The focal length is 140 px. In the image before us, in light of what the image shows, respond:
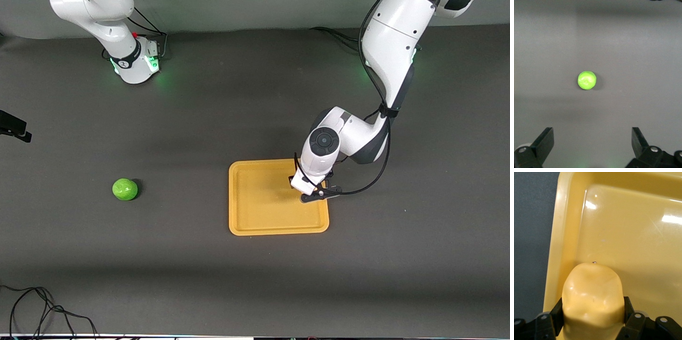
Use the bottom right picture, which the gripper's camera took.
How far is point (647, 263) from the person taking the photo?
177 millimetres

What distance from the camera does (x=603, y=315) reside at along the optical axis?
0.376 feet

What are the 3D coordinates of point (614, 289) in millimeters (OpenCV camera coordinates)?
(16, 32, 128)

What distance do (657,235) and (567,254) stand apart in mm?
116

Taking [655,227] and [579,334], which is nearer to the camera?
[579,334]

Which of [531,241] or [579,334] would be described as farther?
[531,241]

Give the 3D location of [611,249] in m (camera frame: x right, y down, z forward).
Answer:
(0.017, -0.008, 0.176)

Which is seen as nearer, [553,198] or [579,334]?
[579,334]

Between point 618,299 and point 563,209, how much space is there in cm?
11.0

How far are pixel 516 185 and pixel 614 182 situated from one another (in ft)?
0.403

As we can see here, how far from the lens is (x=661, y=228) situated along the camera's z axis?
0.169 metres

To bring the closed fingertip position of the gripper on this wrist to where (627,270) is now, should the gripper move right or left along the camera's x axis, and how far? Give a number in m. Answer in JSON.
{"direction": "right", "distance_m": 0.042}

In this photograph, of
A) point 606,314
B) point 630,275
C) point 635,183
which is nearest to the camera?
point 606,314

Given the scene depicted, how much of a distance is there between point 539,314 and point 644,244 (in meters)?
0.139

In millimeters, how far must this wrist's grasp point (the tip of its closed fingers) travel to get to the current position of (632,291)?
57

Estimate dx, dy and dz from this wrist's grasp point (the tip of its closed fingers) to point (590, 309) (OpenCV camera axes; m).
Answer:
(-0.003, -0.018, -0.047)

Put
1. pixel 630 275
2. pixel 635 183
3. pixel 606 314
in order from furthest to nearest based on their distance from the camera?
pixel 630 275 > pixel 635 183 > pixel 606 314

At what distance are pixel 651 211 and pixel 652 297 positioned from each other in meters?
0.114

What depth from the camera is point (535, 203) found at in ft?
0.578

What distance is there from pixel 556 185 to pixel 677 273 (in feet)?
0.637

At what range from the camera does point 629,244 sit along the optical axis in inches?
6.86

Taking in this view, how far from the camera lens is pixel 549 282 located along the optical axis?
0.162 meters

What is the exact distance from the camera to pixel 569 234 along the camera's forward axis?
0.163 meters

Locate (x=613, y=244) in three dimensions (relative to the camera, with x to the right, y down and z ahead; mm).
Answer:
(20, -15, 175)

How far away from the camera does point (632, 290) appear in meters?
0.183

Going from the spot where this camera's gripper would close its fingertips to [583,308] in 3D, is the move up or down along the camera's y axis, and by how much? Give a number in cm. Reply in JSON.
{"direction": "up", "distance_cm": 1.8}

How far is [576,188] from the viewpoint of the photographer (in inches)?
6.08
